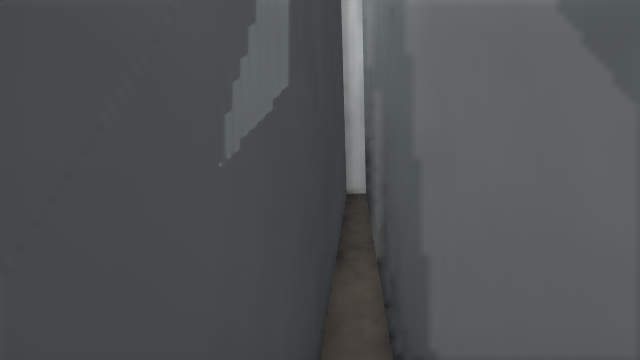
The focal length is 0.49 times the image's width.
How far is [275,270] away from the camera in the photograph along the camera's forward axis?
0.872 ft

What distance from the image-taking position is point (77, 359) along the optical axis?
7.9 centimetres

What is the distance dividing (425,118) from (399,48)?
16.6 cm

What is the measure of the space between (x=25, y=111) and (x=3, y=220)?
0.074ft

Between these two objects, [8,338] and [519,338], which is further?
[519,338]

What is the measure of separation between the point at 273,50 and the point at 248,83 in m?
0.083

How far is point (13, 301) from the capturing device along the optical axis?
64mm

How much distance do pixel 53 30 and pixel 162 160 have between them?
0.161 feet

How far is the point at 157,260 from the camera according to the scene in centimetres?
11.1

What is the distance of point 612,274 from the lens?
0.217 ft

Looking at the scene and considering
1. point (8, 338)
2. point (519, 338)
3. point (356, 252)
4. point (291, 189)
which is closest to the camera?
point (8, 338)

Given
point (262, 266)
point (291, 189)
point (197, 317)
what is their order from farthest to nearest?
point (291, 189) → point (262, 266) → point (197, 317)

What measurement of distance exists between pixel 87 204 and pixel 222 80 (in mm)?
104

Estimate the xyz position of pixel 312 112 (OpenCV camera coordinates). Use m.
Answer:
(-0.012, -0.108, 0.516)

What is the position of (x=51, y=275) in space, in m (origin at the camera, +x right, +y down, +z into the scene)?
(-0.060, 0.021, 0.072)

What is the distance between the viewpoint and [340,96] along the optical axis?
150.3cm

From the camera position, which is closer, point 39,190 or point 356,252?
point 39,190

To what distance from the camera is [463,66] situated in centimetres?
15.3

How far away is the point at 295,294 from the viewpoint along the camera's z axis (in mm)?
346

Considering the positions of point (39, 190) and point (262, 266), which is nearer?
point (39, 190)

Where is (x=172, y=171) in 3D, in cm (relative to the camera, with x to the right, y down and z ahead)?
(-5.5, -0.3, 12.1)

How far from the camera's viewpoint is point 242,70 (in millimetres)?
199
